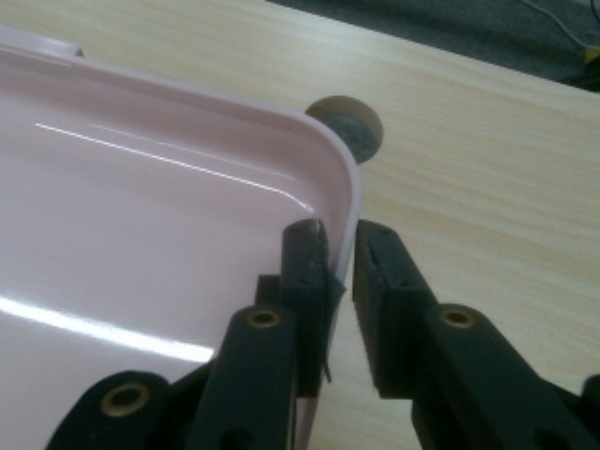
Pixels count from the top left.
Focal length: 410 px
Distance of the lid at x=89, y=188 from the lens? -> About 0.151 meters.
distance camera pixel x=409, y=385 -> About 0.077 meters.
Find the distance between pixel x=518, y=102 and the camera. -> About 0.263 meters.
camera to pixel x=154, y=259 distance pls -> About 0.137 meters.
